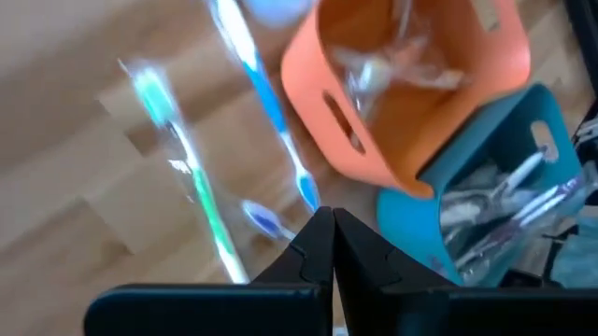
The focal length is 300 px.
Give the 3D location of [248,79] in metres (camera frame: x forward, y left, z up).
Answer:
(0.222, 0.039, 0.067)

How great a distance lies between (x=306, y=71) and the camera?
0.185m

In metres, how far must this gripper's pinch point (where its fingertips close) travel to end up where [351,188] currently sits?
0.158

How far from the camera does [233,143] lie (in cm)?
21.5

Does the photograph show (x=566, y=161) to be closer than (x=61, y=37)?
No

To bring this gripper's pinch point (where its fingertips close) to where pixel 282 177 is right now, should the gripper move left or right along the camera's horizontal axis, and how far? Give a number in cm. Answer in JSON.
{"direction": "left", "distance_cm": 2.4}

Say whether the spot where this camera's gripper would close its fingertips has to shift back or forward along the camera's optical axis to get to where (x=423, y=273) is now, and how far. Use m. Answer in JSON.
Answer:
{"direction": "back", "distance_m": 0.049}

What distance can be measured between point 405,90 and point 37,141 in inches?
10.91

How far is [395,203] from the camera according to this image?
0.240m

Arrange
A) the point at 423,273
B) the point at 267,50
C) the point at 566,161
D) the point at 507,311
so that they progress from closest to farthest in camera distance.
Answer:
the point at 507,311, the point at 423,273, the point at 267,50, the point at 566,161

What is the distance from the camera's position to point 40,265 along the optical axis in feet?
0.529

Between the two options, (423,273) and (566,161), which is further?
(566,161)

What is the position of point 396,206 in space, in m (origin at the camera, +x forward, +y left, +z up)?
(0.239, -0.075, -0.029)

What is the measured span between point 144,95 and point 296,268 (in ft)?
0.557

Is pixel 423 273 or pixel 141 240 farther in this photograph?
pixel 141 240

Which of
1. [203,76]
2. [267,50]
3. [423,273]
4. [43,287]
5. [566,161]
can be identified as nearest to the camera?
[423,273]

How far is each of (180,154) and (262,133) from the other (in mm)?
60

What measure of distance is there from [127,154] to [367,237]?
0.535ft

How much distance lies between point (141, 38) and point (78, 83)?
4.6 cm

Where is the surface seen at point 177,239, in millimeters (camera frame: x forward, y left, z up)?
(195, 80, -45)

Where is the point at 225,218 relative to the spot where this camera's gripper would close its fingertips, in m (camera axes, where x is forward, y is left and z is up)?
(0.101, 0.062, -0.014)

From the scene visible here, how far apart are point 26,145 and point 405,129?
27.8 cm

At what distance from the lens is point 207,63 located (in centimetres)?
20.8

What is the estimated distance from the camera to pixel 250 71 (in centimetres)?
22.0

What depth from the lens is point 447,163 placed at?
0.226 metres

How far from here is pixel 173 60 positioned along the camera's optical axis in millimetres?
196

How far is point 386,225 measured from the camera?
256 mm
